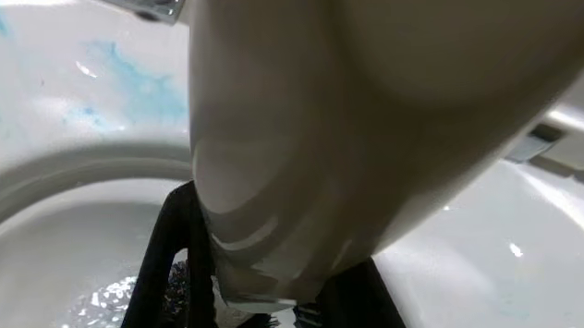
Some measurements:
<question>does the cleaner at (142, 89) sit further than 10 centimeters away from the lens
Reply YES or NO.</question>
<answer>YES</answer>
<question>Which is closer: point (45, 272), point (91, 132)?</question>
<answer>It looks like point (91, 132) is nearer.</answer>
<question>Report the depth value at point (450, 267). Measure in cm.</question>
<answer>Roughly 26.6 centimeters.</answer>
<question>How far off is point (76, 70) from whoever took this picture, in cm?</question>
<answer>I'd estimate 26.3 centimeters.</answer>
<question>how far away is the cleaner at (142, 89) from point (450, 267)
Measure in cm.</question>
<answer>That's roughly 15.5 centimeters.</answer>
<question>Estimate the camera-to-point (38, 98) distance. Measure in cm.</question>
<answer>25.8 centimeters, roughly.</answer>
